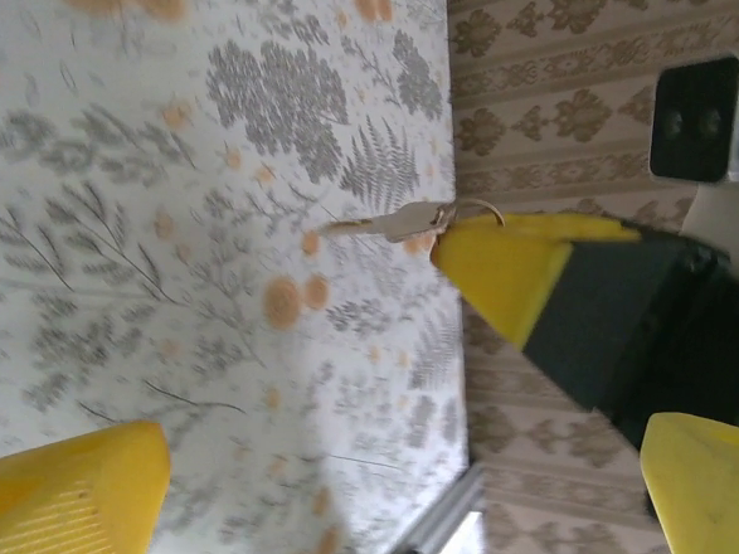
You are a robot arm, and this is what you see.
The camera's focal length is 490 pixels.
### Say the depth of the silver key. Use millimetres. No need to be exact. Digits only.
160

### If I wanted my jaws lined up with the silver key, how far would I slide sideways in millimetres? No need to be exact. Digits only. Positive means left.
-5

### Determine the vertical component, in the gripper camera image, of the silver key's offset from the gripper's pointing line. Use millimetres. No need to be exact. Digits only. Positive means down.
-15

